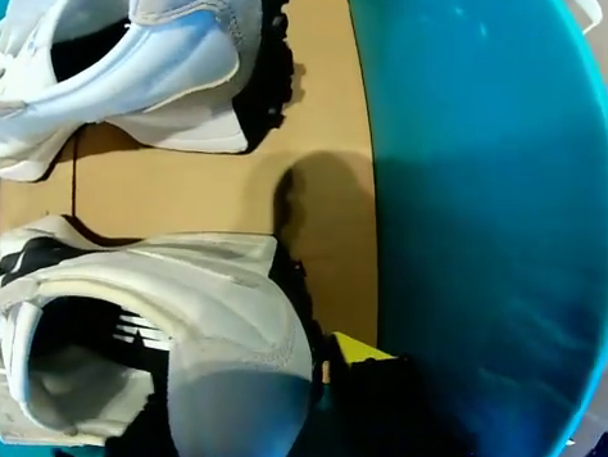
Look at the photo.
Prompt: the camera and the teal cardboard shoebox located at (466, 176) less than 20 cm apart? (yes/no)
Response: yes

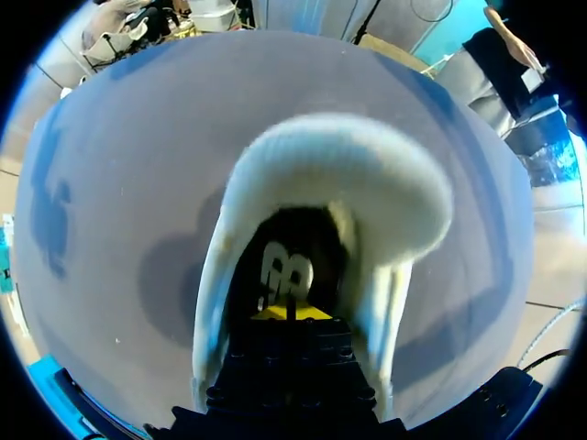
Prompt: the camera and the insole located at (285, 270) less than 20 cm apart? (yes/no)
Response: yes

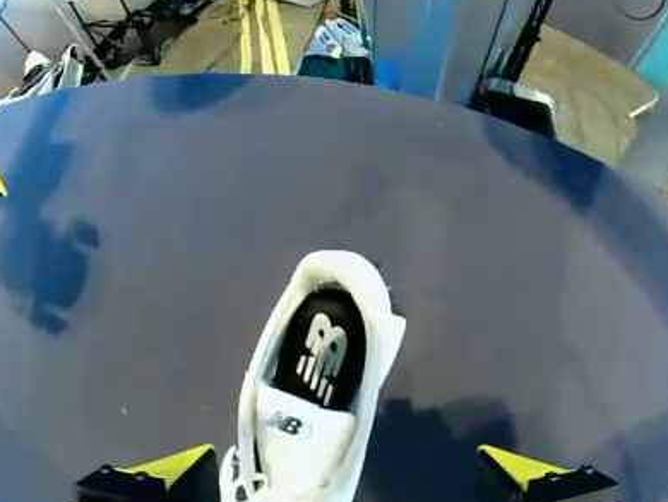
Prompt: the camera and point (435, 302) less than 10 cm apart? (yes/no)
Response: no

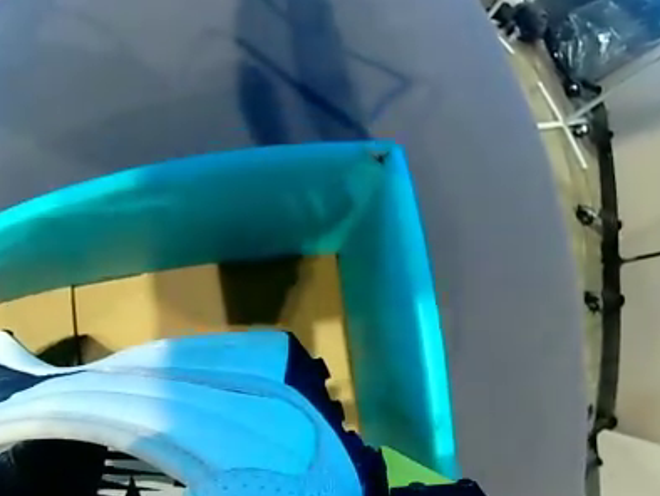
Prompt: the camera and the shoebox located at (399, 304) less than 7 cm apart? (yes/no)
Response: no

